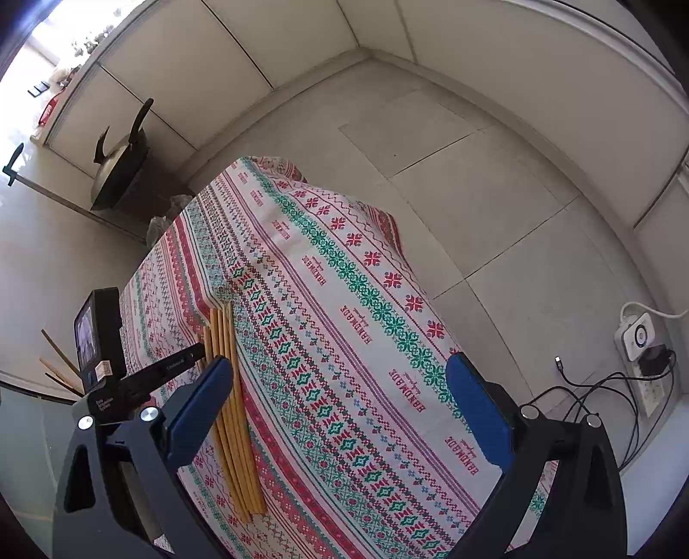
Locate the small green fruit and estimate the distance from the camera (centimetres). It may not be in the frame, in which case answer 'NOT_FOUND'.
NOT_FOUND
